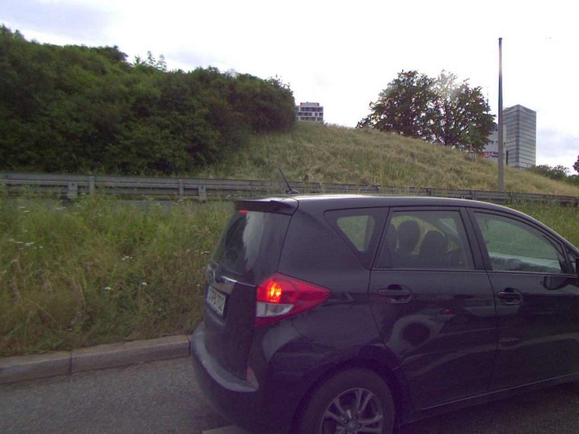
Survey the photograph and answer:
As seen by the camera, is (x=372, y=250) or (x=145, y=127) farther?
(x=145, y=127)

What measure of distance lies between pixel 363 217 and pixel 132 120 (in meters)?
21.9

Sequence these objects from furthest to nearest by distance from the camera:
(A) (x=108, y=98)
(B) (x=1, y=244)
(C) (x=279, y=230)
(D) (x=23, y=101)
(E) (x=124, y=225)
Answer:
(A) (x=108, y=98) → (D) (x=23, y=101) → (E) (x=124, y=225) → (B) (x=1, y=244) → (C) (x=279, y=230)

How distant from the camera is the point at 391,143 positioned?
121ft

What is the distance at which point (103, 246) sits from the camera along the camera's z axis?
6232 millimetres

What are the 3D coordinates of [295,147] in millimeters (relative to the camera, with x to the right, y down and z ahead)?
(500, -4529, 30397)

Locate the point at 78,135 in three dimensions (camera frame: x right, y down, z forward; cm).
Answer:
(-951, -359, 2167)

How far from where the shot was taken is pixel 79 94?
22.5 metres

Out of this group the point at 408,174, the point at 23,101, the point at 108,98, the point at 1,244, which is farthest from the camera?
the point at 408,174

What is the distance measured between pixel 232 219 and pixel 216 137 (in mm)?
24088

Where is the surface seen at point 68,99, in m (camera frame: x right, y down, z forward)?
(-9.88, -5.14, 21.56)

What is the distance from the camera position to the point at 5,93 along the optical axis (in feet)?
74.5

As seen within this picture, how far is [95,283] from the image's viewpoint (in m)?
5.34

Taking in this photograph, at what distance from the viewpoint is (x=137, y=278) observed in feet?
18.2

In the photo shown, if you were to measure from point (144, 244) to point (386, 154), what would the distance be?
28990 mm

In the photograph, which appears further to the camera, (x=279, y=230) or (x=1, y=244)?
(x=1, y=244)

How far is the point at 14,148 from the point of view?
800 inches

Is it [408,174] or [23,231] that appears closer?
[23,231]

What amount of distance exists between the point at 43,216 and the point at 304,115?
34718 mm

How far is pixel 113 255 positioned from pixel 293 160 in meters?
22.2

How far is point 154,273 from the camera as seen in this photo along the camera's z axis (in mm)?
6279

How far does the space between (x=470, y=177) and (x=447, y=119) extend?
66.1ft

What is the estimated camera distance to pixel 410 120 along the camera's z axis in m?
51.1
